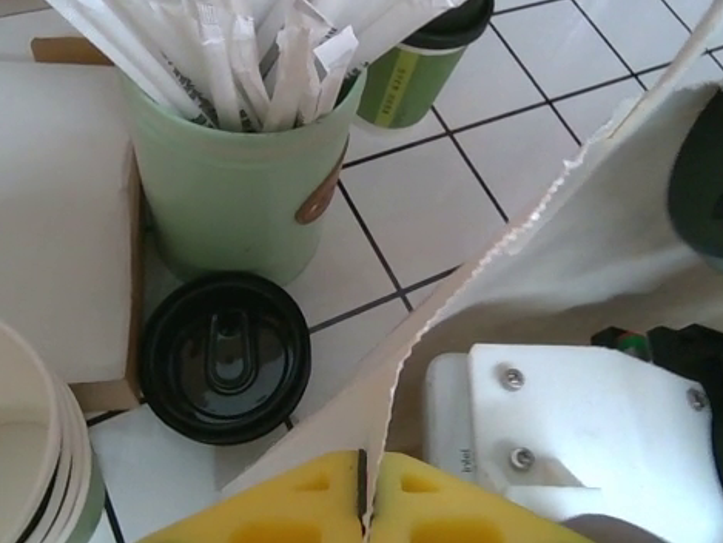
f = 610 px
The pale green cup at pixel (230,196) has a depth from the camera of 27.4 cm.
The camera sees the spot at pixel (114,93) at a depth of 36.1 cm.
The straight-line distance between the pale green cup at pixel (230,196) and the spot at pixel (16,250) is 12.5 cm.
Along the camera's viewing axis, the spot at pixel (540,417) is 15.1 cm out.
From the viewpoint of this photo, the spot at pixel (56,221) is 31.9 cm away.
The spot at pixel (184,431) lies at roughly 30.8 cm from the camera.
